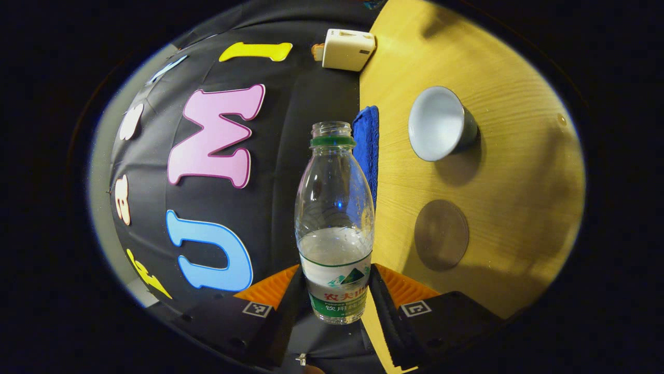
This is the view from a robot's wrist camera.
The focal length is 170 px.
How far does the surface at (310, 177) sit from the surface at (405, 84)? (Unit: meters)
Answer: 0.288 meters
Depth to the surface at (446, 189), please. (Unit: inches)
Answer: 6.3 inches
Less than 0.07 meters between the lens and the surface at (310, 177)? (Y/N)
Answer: N
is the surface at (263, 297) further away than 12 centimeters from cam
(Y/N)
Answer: N
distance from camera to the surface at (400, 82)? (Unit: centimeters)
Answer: 24.2 centimeters
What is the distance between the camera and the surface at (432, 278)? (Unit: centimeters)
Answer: 15.0 centimeters
